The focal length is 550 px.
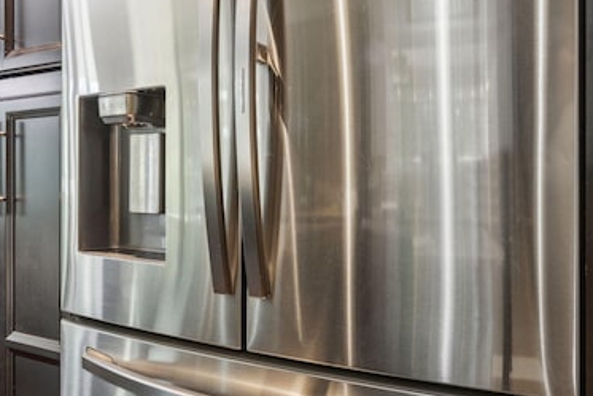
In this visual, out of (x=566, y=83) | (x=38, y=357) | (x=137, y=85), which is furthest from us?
(x=38, y=357)

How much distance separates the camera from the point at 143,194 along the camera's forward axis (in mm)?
1133

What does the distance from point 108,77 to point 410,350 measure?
77 centimetres

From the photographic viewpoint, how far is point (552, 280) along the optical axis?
728 millimetres

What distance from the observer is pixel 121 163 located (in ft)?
3.95

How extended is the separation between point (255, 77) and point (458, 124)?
1.01ft

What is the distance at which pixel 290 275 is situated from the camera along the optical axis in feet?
2.88

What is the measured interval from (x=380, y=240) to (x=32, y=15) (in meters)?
1.14

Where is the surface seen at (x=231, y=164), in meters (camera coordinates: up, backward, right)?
(0.06, -0.90, -0.11)

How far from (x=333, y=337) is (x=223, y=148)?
0.35 meters

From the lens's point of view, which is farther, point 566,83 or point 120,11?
point 120,11

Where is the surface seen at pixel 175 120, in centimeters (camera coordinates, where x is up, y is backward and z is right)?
(14, -99, -22)

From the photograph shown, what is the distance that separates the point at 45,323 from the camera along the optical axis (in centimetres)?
135

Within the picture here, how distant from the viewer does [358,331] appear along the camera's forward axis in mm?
828

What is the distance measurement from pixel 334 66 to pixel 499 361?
1.53 feet

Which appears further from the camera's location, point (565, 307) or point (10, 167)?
point (10, 167)

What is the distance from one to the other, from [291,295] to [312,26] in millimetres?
420

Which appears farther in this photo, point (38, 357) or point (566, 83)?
point (38, 357)

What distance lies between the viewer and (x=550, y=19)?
72cm

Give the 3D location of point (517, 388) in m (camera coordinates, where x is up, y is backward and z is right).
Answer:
(-0.24, -0.75, 0.28)

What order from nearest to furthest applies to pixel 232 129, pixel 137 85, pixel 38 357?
pixel 232 129
pixel 137 85
pixel 38 357

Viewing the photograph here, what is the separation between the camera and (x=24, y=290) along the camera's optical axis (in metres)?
1.39

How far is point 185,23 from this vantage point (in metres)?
0.98
